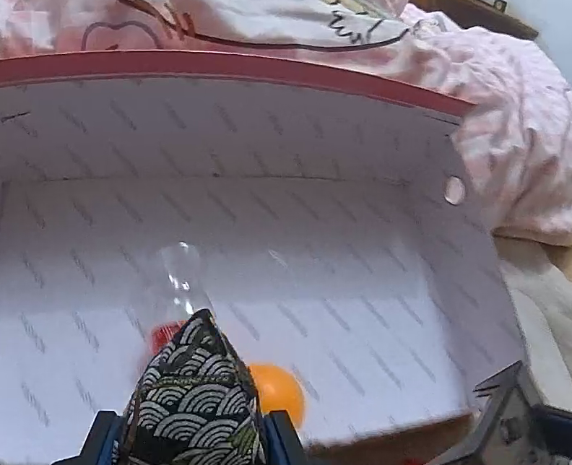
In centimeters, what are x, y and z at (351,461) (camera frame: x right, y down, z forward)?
(3.7, 11.0, 19.7)

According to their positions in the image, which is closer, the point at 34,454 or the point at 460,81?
the point at 34,454

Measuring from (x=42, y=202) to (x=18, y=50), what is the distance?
0.092m

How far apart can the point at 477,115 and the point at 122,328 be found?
0.313 metres

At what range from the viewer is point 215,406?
0.303ft

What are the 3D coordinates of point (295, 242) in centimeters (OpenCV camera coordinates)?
(0.5, 0.6, 26.0)

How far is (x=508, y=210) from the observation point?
0.382m

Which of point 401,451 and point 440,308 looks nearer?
point 401,451

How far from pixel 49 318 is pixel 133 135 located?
0.106 m

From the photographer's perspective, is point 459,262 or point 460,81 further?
point 460,81

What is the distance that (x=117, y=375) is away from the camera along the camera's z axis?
0.614 ft

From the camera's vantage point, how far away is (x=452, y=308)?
272mm

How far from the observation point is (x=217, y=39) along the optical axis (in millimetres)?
260

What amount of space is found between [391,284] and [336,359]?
66mm

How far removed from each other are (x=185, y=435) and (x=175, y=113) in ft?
0.558

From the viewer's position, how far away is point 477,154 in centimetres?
32.4

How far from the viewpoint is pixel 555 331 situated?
32.0cm

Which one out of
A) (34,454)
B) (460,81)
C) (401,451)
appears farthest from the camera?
(460,81)

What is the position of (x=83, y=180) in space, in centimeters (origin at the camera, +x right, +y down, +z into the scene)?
(-11.5, -3.3, 23.6)

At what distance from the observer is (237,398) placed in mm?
95

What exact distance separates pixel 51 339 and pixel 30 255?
48 millimetres

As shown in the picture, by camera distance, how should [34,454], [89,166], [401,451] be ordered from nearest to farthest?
[34,454]
[401,451]
[89,166]

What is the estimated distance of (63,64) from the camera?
0.168 m
